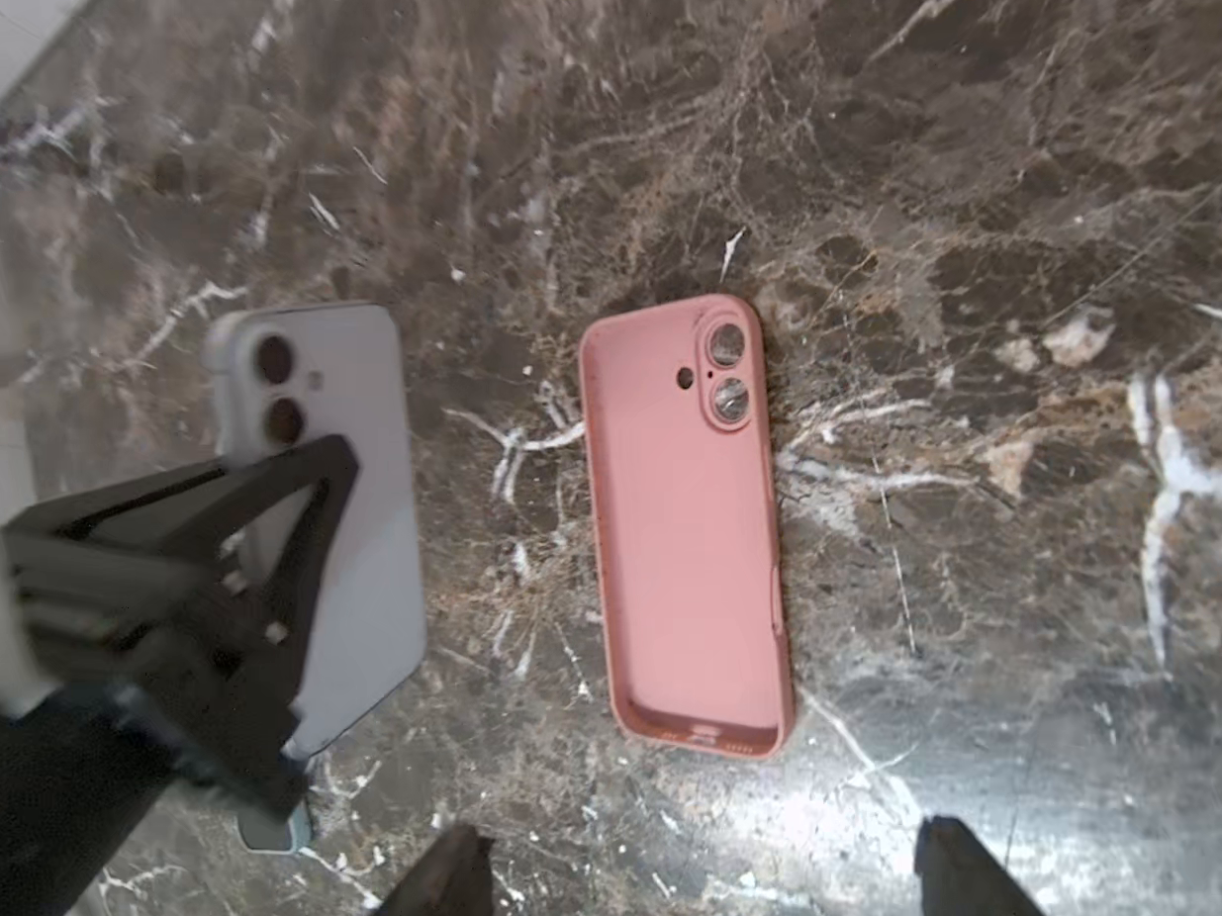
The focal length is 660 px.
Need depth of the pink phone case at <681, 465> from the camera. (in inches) Approximately 9.5in
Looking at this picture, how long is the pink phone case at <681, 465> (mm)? Approximately 153mm
